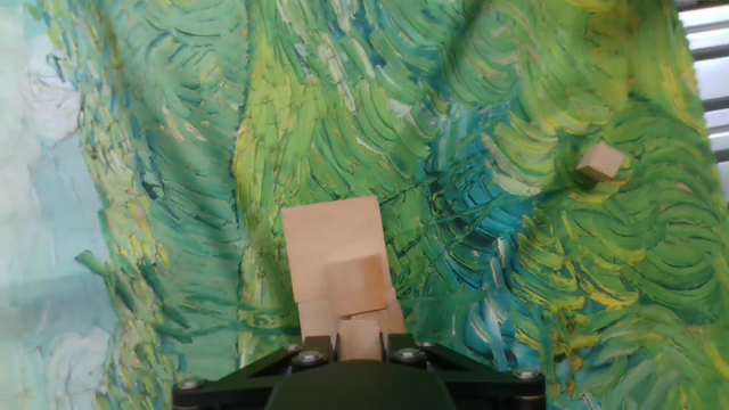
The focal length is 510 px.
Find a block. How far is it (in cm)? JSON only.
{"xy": [604, 158], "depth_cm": 37.1}
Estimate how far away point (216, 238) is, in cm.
37.0
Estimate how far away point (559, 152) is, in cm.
38.7
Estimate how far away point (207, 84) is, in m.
0.379
